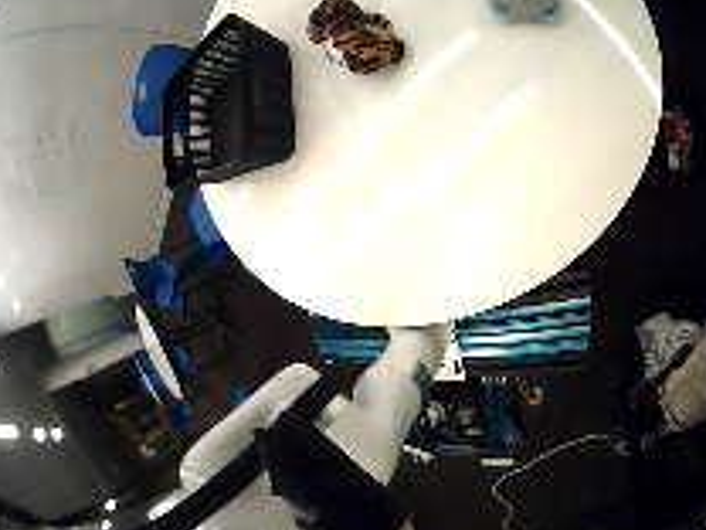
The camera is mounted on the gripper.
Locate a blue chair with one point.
(x=164, y=93)
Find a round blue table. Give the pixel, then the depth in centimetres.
No round blue table in view
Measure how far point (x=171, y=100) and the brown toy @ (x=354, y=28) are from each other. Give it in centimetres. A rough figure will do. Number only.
53
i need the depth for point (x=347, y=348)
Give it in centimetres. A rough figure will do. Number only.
61
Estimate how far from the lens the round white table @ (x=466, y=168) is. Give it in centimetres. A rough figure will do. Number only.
31
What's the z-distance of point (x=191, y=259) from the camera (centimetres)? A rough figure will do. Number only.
95
